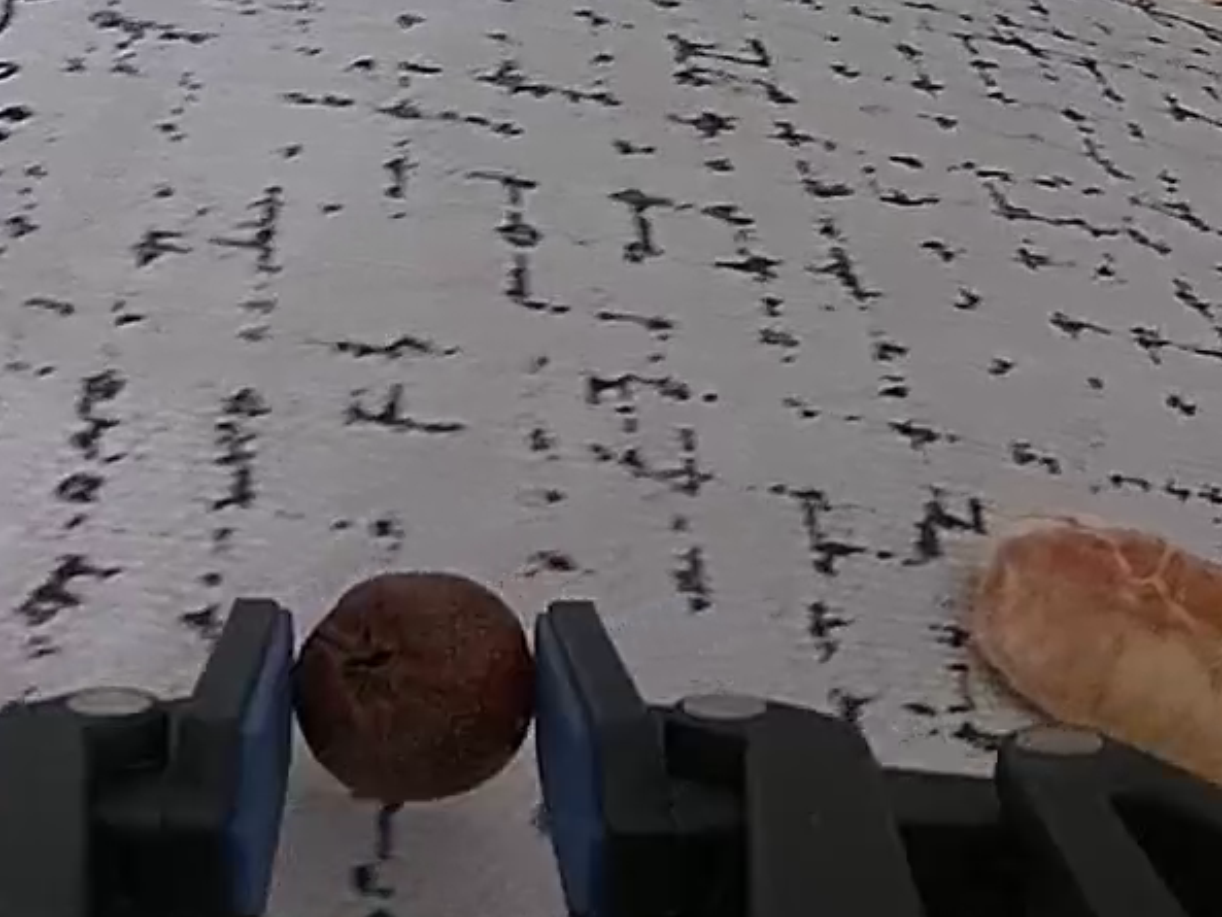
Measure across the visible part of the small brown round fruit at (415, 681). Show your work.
Real size ≈ 2.1 cm
Edges: (415, 573), (415, 802)
Apparent size = 802 - 573 = 229 px
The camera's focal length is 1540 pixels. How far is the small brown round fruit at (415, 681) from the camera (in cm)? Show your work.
Distance = focal length × real size / apparent size = 1540 × 2.1 / 229 = 14.1 cm
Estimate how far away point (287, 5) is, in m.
0.340
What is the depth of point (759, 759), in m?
0.095
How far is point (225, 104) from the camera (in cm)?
30.0
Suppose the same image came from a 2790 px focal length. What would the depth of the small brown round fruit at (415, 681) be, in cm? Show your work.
Distance = focal length × real size / apparent size = 2790 × 2.1 / 229 = 25.6 cm
